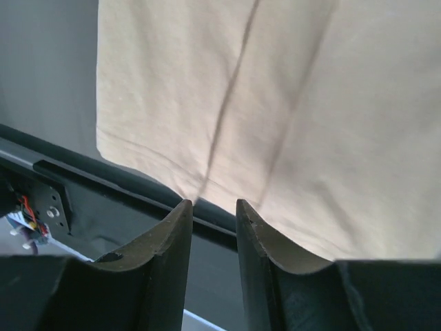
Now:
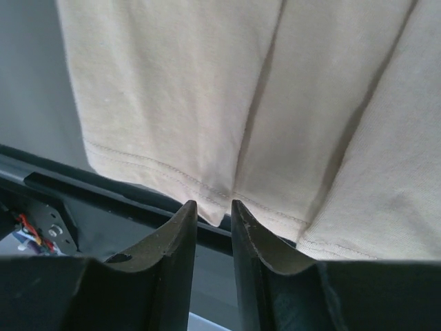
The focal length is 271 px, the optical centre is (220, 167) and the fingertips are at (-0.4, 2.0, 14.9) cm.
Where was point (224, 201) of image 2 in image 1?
[199, 184]
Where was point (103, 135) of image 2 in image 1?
[112, 125]
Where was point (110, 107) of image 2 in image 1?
[121, 104]
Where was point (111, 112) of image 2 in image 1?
[121, 108]
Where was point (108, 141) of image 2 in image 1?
[116, 130]
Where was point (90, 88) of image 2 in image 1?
[109, 88]
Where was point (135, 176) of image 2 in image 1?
[132, 161]
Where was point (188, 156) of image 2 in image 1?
[175, 147]
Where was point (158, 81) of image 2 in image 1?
[159, 87]
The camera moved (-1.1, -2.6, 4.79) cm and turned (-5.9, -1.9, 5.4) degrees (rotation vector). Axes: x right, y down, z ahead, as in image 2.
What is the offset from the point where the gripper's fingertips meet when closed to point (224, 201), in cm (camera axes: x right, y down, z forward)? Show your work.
In image 1: (199, 184)
Lens distortion: small
Corrected for the turn = (199, 184) rotated by (5.9, 1.9, -5.4) degrees = (208, 158)
Shift in y = 158 - 201 = -43 px
Pixels from centre = 158 - 167 = -9 px
Depth = (focal length × move down - pixels from centre × move ahead) / shift = (271 × (-2.6) - (-9) × 4.79) / (-43) = (-704.6 - (-43.11)) / (-43) = -661.49 / (-43) = 15.4 cm
Right of the camera = (x - centre x) × depth / focal length = (224 - 220) × 15.4 / 271 = 0.2 cm
Down from the camera = (y - centre y) × depth / focal length = (201 - 167) × 15.4 / 271 = 1.9 cm
From the fingertips = (right, down, depth) - fingertips = (0.2, 1.9, 15.4) - (-0.4, 2.0, 14.9) = (0.6, -0.1, 0.5) cm
Between the fingers? yes
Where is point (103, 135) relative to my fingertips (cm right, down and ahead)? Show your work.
In image 1: (112, 125)
Lens distortion: small
Corrected for the turn = (112, 125) rotated by (5.9, 1.9, -5.4) degrees = (115, 107)
Shift in y = 107 - 135 = -28 px
Pixels from centre = 107 - 167 = -60 px
Depth = (focal length × move down - pixels from centre × move ahead) / shift = (271 × (-2.6) - (-60) × 4.79) / (-28) = (-704.6 - (-287.4)) / (-28) = -417.2 / (-28) = 14.9 cm
Right of the camera = (x - centre x) × depth / focal length = (103 - 220) × 14.9 / 271 = -6.4 cm
Down from the camera = (y - centre y) × depth / focal length = (135 - 167) × 14.9 / 271 = -1.8 cm
From the fingertips = (right, down, depth) - fingertips = (-6.4, -1.8, 14.9) - (-0.4, 2.0, 14.9) = (-6.0, -3.8, 0.0) cm
Between the fingers? no
